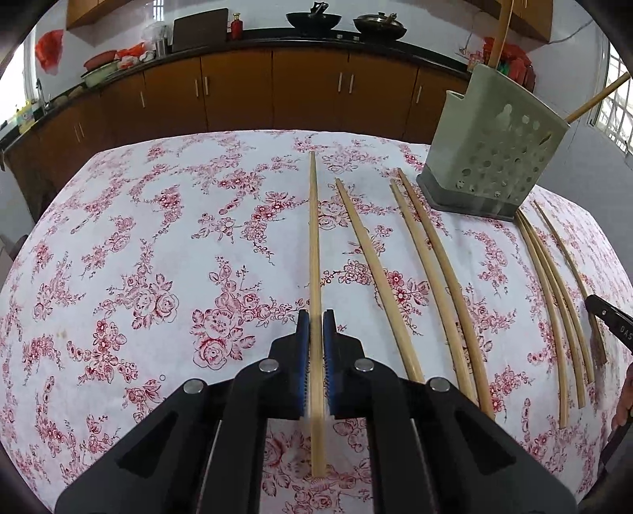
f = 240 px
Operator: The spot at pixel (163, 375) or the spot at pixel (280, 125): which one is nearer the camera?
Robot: spot at pixel (163, 375)
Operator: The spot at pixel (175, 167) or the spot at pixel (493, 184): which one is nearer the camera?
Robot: spot at pixel (493, 184)
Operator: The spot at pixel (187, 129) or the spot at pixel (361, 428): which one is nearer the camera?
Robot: spot at pixel (361, 428)
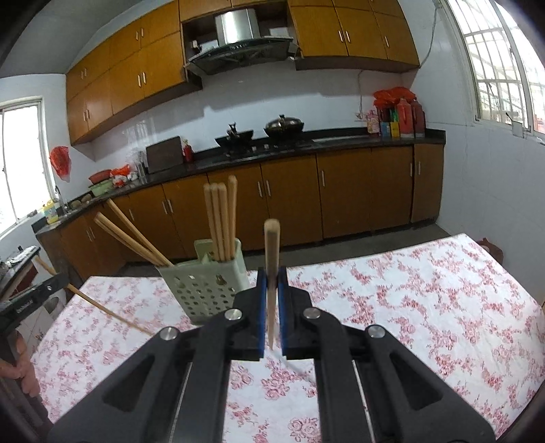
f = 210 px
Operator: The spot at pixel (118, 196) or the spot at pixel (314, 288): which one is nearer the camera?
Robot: spot at pixel (314, 288)
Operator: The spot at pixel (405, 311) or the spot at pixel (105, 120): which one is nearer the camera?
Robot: spot at pixel (405, 311)
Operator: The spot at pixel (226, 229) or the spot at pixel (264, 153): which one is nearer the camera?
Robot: spot at pixel (226, 229)
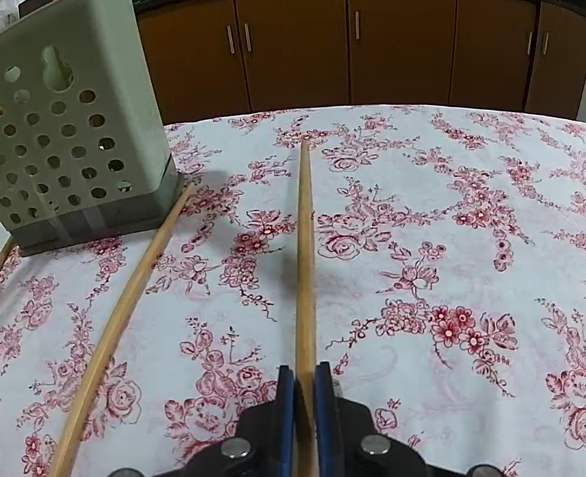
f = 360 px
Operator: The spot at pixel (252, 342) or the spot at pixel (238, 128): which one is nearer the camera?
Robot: spot at pixel (252, 342)
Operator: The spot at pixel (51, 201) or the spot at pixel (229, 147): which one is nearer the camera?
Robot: spot at pixel (51, 201)
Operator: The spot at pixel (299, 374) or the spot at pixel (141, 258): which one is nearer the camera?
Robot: spot at pixel (299, 374)
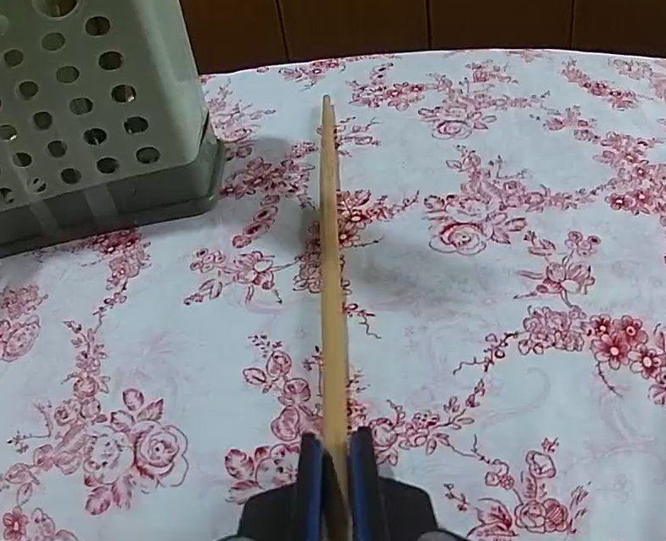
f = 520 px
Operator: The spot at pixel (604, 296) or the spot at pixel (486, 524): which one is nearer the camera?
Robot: spot at pixel (486, 524)
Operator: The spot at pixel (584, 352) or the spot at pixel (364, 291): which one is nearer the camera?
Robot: spot at pixel (584, 352)
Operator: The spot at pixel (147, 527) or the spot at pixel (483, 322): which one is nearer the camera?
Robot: spot at pixel (147, 527)
